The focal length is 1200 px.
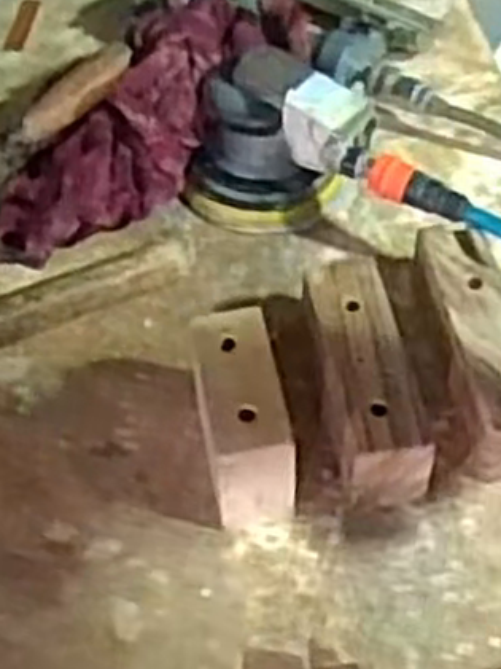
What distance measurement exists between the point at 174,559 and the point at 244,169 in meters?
0.262

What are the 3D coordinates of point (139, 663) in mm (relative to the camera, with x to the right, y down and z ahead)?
(-55, 163, 603)

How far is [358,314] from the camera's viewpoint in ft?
2.191

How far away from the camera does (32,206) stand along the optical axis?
74.6 cm

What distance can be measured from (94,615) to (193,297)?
0.708 feet

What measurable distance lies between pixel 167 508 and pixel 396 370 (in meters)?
0.147

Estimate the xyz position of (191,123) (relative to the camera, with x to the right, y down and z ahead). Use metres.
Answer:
(-0.037, -0.136, 0.769)

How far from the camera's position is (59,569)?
2.102ft

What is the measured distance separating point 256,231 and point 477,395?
20.5 cm

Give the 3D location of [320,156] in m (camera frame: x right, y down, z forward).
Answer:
(0.044, -0.110, 0.739)

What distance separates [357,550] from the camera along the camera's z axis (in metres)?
0.641

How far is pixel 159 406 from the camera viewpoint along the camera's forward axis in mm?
700

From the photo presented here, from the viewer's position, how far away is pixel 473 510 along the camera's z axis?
653mm

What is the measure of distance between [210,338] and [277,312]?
0.362 ft

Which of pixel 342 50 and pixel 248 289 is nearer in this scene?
pixel 248 289

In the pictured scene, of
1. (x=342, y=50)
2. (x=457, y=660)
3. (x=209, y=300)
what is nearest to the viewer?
(x=457, y=660)

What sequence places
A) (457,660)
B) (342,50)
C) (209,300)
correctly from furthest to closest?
(342,50)
(209,300)
(457,660)

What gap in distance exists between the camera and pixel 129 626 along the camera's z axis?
0.616 meters

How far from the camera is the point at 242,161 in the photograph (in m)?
0.768

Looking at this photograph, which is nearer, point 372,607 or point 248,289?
point 372,607

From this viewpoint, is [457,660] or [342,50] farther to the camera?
[342,50]

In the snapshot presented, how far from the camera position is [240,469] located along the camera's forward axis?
0.593 metres

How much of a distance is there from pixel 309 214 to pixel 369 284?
112 mm
